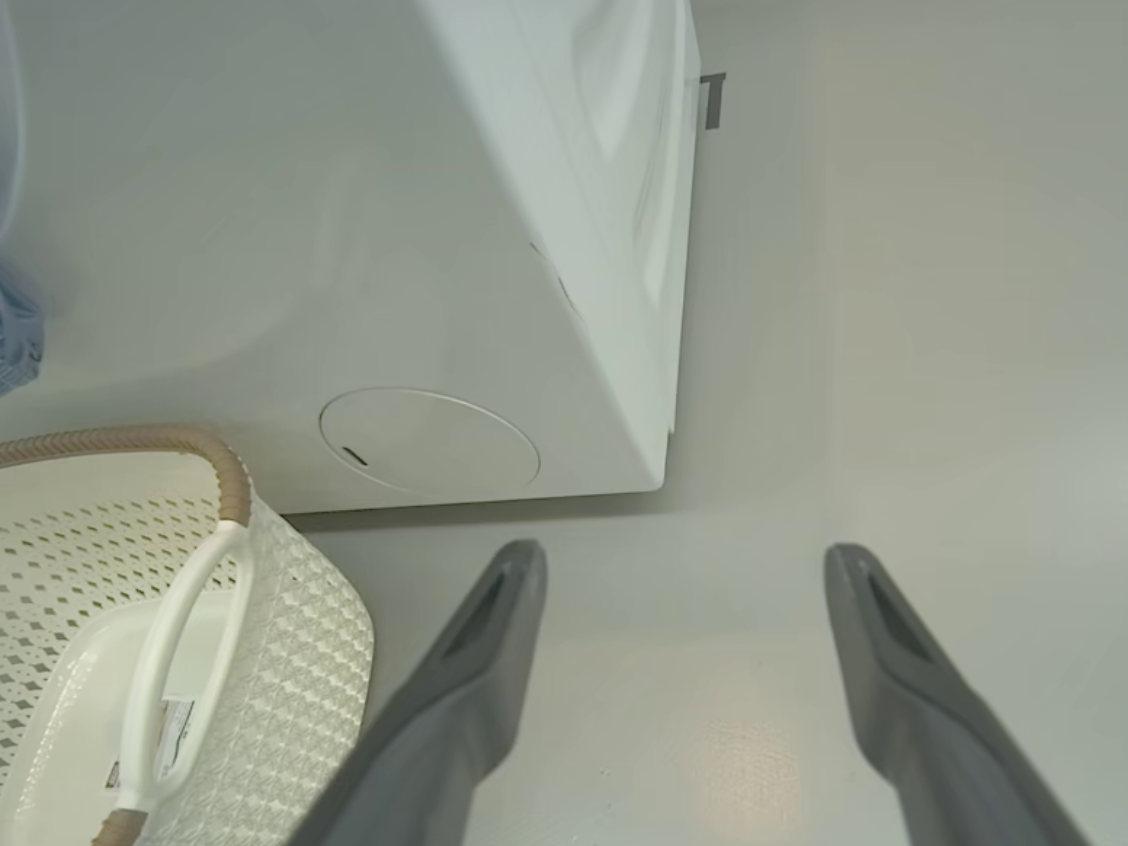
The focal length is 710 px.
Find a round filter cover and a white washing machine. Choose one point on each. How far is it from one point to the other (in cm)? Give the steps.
Round filter cover: at (430, 442), depth ≈ 34.7 cm
White washing machine: at (383, 194), depth ≈ 22.2 cm
Gap across the image ≈ 7.4 cm
Depth gap = 34.7 - 22.2 = 12.5 cm
Total distance = √(gap across the image² + depth gap²) = √(7.4² + 12.5²) = 14.5 cm
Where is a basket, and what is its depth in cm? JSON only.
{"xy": [278, 675], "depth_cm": 30.4}
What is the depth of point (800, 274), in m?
0.477
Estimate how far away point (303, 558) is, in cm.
33.7
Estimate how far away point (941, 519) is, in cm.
36.9
